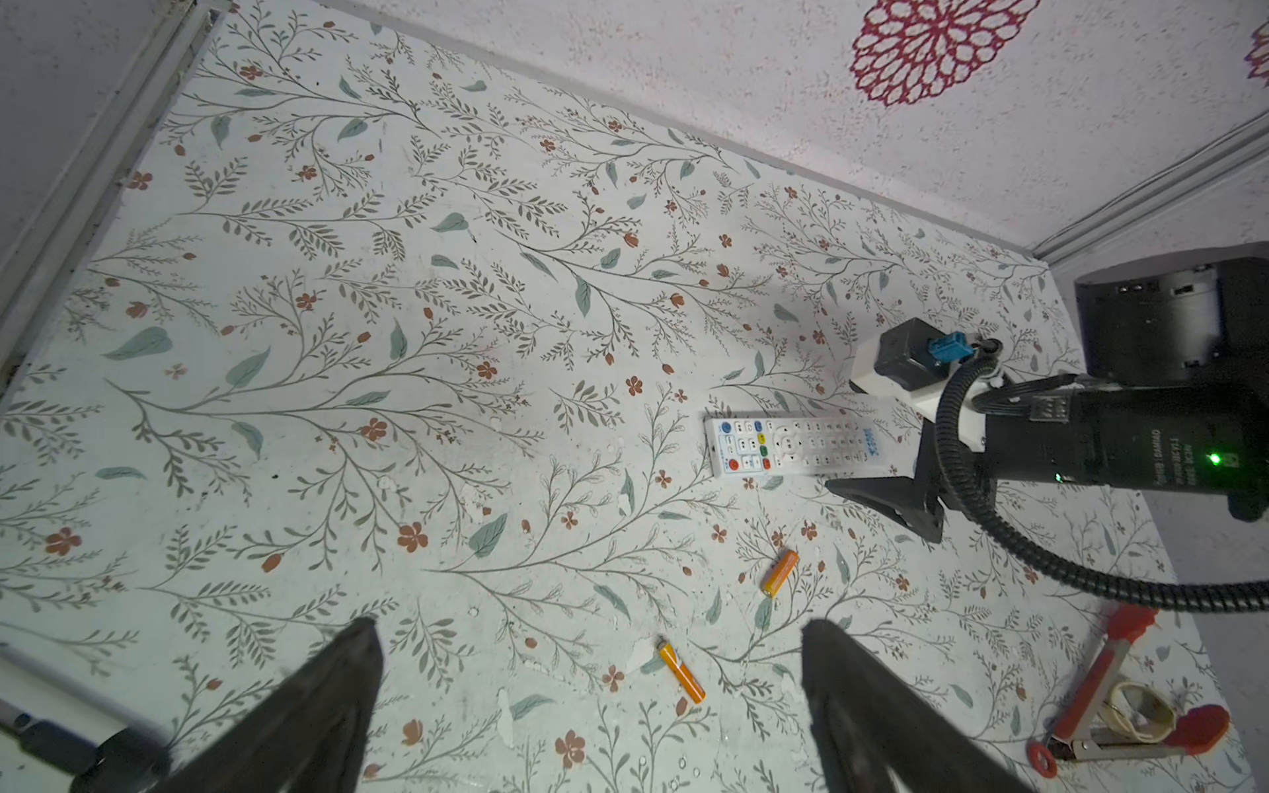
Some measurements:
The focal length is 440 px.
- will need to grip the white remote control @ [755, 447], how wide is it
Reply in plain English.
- 0.052m wide.
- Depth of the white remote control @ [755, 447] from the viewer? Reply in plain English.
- Around 0.410m.
